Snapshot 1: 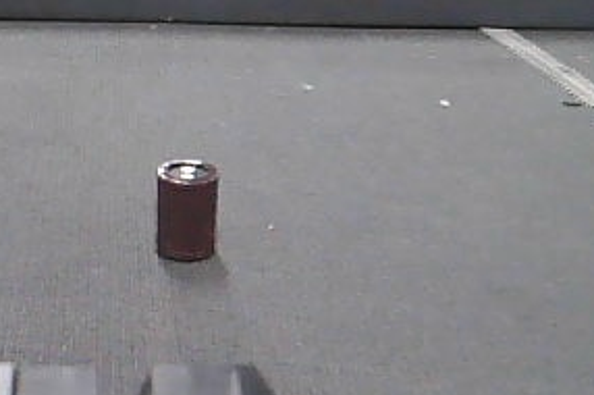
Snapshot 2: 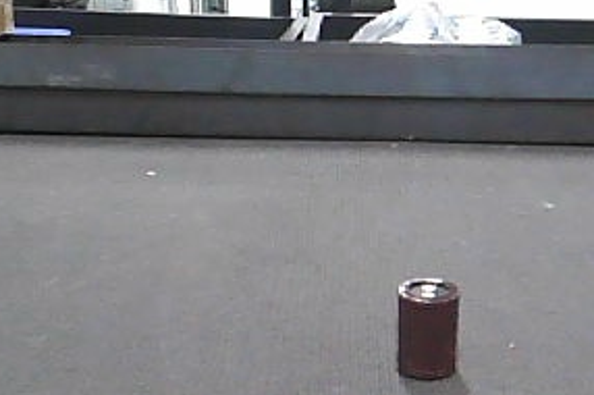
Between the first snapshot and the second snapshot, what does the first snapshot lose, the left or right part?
Left
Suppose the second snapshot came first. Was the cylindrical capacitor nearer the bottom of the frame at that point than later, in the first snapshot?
Yes
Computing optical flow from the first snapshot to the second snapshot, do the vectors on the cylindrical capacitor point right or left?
Right
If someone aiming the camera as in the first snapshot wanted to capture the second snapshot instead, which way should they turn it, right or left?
Left
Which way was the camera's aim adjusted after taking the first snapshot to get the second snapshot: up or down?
Up
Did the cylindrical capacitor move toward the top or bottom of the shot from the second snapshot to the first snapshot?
Top
